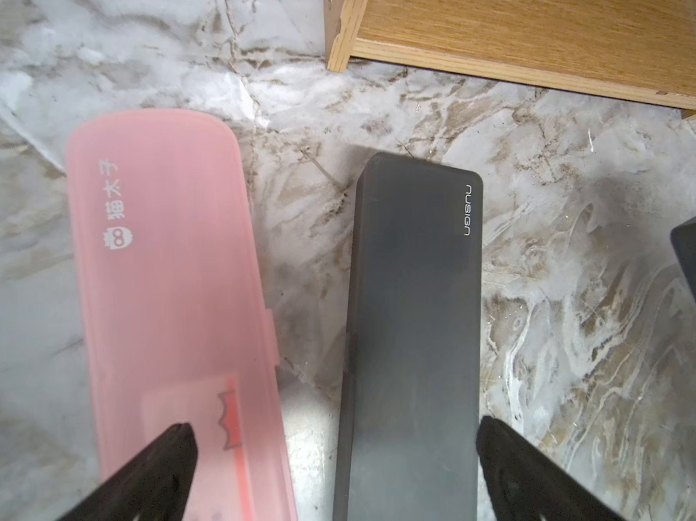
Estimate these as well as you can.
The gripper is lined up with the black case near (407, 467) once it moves 33 millimeters right and 53 millimeters down.
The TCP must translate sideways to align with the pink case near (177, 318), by 70 millimeters left.
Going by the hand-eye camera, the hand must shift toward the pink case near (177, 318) up.
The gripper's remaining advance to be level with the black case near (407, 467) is 22 millimeters.
